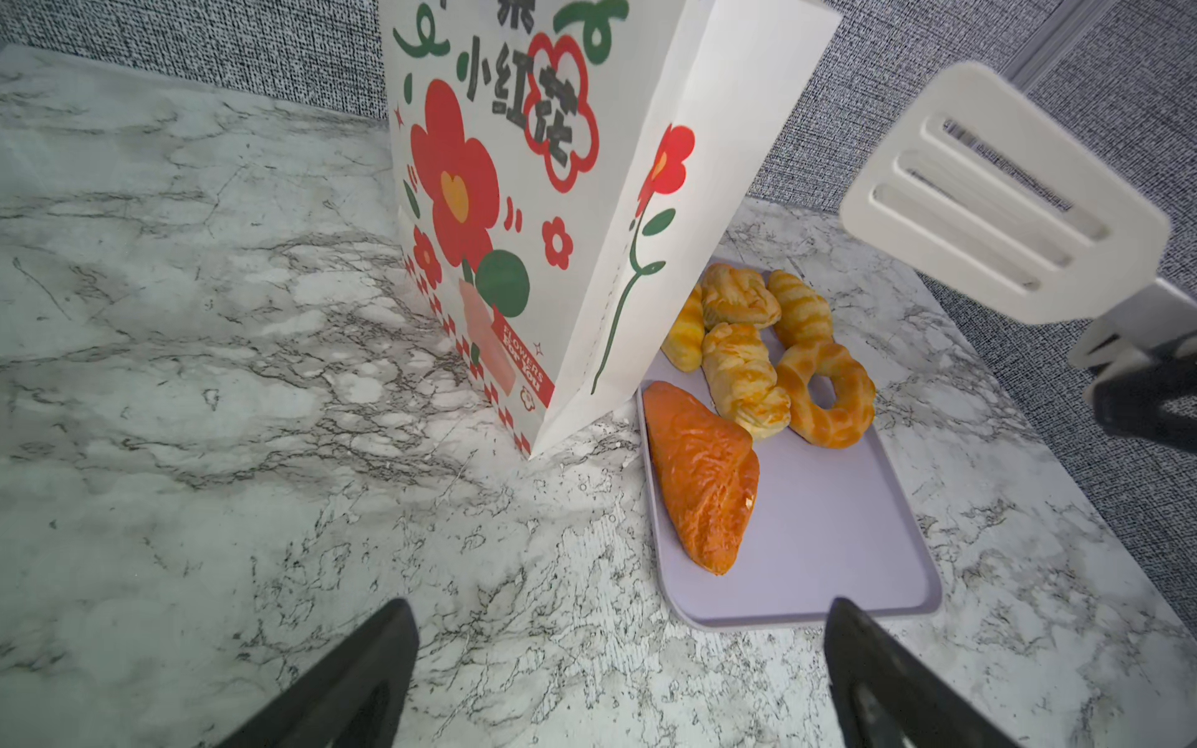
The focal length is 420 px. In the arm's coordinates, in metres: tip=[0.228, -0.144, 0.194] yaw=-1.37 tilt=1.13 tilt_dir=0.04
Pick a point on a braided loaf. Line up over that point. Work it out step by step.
Braided loaf: pixel (746, 381)
Going straight down, the gripper lands at: (504, 679)
Gap right in the picture: about 0.175 m
Gap up in the picture: about 0.207 m
Picture right, in the arm's axes = (cos(yaw), sin(yaw)) = (cos(-1.37), sin(-1.37)) = (0.199, -0.980)
Picture up, in the arm's axes = (-sin(yaw), cos(yaw)) = (0.980, 0.199)
Move = gap right * picture right + gap up * picture up = 0.175 * (0.199, -0.980) + 0.207 * (0.980, 0.199) = (0.238, -0.130) m
New position = tip + move = (0.228, -0.144) + (0.238, -0.130) = (0.466, -0.274) m
Length of the move = sqrt(0.238^2 + (-0.130)^2) = 0.271 m
Lined up already (within 0.02 m)? 0.271 >= 0.02, so no
